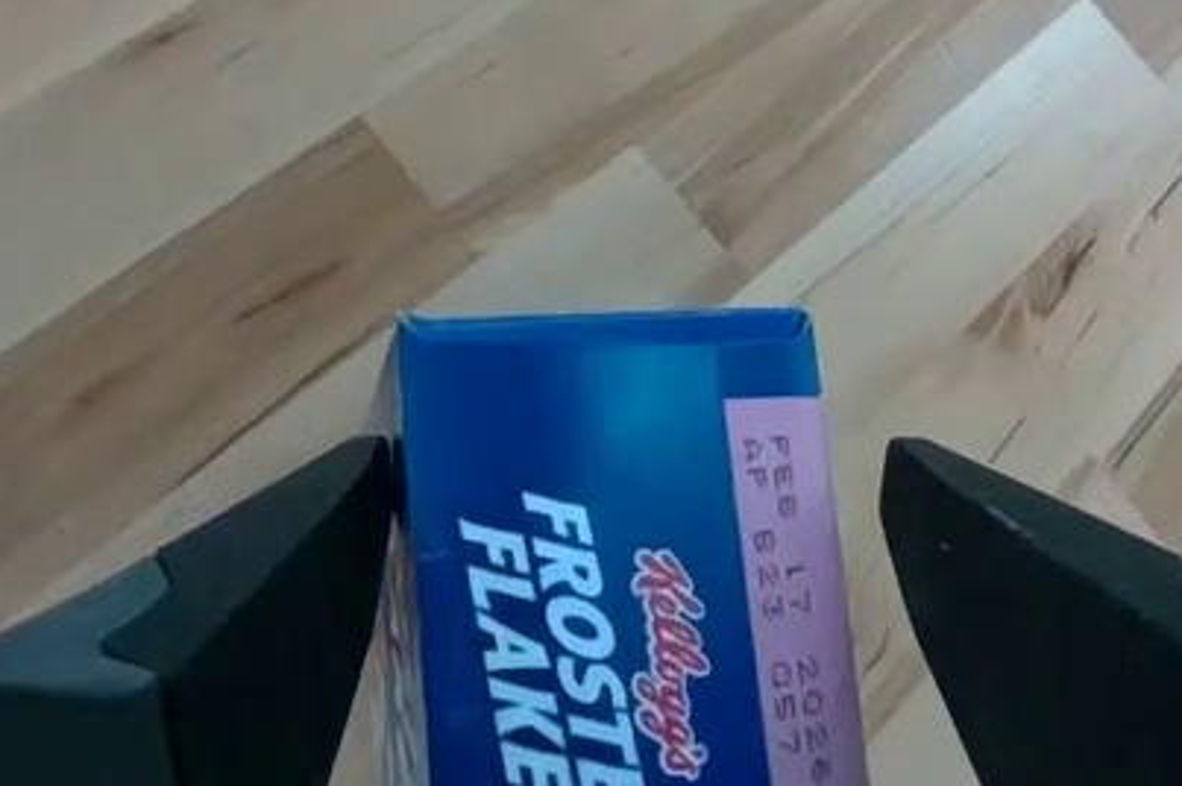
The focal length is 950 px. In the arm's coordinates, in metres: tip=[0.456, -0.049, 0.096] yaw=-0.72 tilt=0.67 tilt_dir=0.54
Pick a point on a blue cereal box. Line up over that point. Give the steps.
Blue cereal box: at (620, 629)
Where the gripper would land: (651, 484)
Error right in the image ~ -0.009 m
Error up in the image ~ -0.015 m
Image right, in the arm's axes = (cos(yaw), sin(yaw)) = (cos(-0.72), sin(-0.72)) = (0.752, -0.659)
Image up, in the arm's axes = (-sin(yaw), cos(yaw)) = (0.659, 0.752)
Move = error right * image right + error up * image up = -0.009 * (0.752, -0.659) + (-0.015) * (0.659, 0.752) = (-0.017, -0.005) m
Target = tip + move = (0.456, -0.049) + (-0.017, -0.005) = (0.439, -0.054) m
Distance to move = sqrt((-0.017)**2 + (-0.005)**2) = 0.018 m
Lined up before the move (within 0.02 m)? 0.018 < 0.02, so yes
